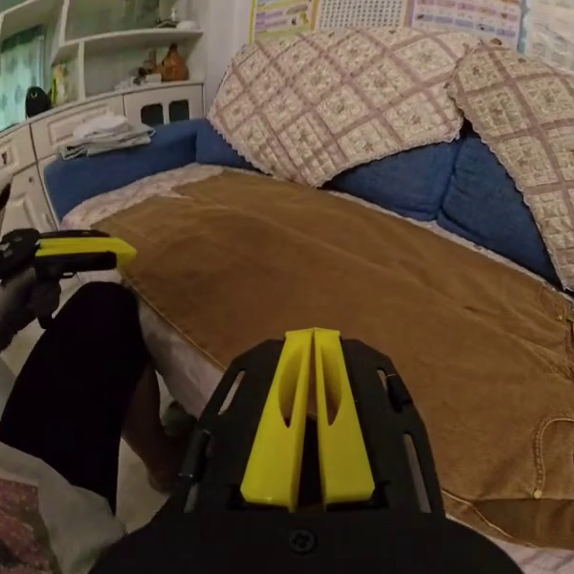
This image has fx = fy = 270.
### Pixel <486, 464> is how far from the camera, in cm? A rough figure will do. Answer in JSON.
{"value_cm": 20}

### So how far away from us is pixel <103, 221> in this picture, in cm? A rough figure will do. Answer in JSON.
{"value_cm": 78}

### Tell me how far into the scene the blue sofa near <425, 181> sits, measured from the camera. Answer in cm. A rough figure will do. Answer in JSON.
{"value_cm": 72}

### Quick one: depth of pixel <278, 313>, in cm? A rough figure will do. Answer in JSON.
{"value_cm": 40}

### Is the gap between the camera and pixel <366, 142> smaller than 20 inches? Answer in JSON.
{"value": false}

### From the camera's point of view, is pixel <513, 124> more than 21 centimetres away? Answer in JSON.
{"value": true}

